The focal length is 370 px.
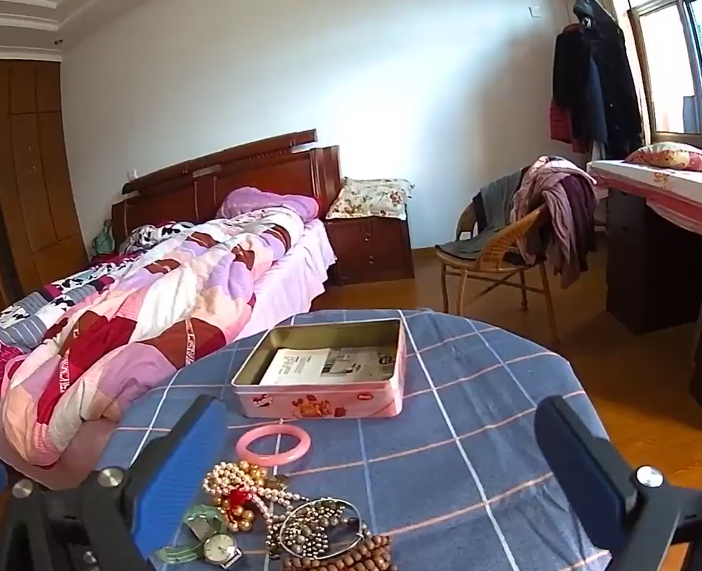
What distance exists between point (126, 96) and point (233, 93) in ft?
3.68

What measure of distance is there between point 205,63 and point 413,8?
1.65 m

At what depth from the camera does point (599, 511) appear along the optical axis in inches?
2.26

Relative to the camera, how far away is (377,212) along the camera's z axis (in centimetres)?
225.8

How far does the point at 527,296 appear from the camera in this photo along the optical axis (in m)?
1.82

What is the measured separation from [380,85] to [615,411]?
2406 mm

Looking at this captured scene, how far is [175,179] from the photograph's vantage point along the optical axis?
261.1 cm

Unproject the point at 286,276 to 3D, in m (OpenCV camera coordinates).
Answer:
(-0.277, -0.040, 1.558)

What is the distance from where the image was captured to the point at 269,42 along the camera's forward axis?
2297mm

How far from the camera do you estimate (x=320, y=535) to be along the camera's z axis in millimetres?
245

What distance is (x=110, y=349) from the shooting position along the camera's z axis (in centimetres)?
87.0

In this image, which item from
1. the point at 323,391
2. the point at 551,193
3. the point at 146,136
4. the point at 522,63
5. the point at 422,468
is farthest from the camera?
the point at 146,136

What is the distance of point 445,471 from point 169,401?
1.219ft

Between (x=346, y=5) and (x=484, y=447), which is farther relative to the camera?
(x=346, y=5)

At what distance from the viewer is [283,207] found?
6.959ft

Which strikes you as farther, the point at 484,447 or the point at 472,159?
the point at 472,159

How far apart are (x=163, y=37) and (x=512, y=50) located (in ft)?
9.24

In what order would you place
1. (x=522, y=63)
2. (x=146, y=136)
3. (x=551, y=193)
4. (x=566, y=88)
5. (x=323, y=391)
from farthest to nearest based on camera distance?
(x=146, y=136)
(x=522, y=63)
(x=566, y=88)
(x=551, y=193)
(x=323, y=391)

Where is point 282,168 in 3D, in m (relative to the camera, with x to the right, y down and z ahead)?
(-0.480, -0.804, 2.431)

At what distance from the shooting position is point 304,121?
2.48 m

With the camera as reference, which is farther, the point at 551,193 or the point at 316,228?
the point at 316,228

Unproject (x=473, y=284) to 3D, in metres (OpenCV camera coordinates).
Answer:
(0.698, -0.007, 2.037)

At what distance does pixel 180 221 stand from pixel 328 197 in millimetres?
1182
